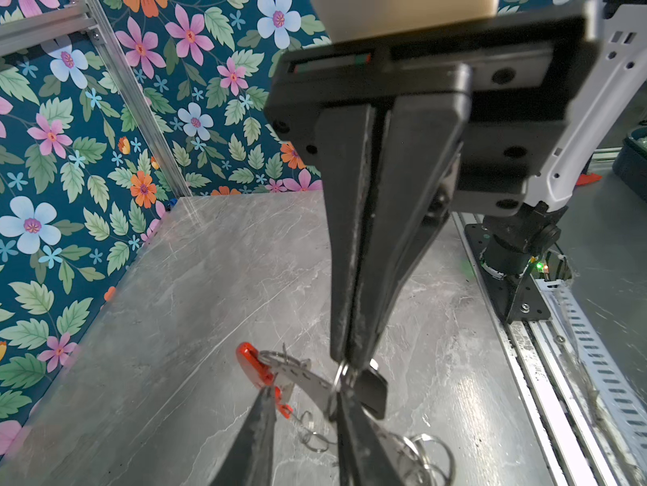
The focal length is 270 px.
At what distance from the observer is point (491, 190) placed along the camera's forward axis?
0.374 feet

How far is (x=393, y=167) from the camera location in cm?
8.2

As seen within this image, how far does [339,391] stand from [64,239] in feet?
2.060

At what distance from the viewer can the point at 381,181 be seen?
8.3 cm

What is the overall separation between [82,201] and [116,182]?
0.094 metres

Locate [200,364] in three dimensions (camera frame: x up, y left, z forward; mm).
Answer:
(-185, 202, 429)

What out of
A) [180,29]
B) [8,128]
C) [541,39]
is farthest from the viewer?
[180,29]

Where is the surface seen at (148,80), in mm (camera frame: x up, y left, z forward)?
(358, 415, 618)

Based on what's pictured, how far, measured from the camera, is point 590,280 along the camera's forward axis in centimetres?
47.4

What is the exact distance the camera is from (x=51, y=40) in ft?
1.535

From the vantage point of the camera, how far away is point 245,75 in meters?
0.605

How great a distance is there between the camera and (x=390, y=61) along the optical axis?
0.292 ft

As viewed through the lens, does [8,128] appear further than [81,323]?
No

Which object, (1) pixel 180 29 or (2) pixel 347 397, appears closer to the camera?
(2) pixel 347 397

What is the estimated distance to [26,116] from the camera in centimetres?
42.5

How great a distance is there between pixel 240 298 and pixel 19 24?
1.785 ft

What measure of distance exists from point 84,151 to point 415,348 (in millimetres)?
711

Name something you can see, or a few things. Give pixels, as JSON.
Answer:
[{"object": "black key", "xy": [373, 391]}]
